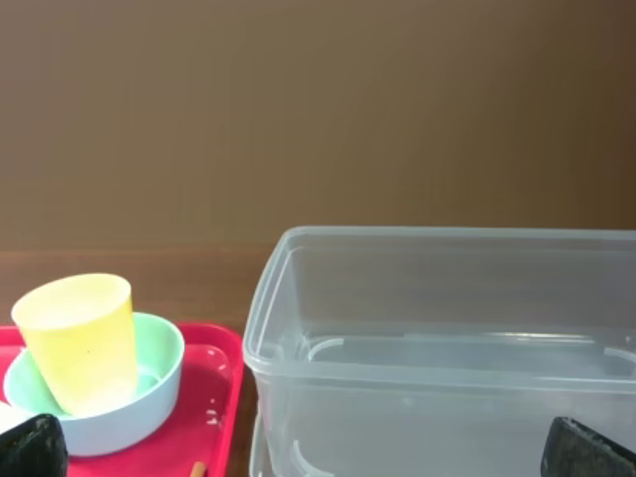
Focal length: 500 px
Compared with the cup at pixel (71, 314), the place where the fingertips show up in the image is lower.
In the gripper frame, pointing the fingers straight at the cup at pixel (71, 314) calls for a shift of 15.6 cm to the left and 10.1 cm down.
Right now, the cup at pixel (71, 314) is 28.2 cm from the gripper tips.
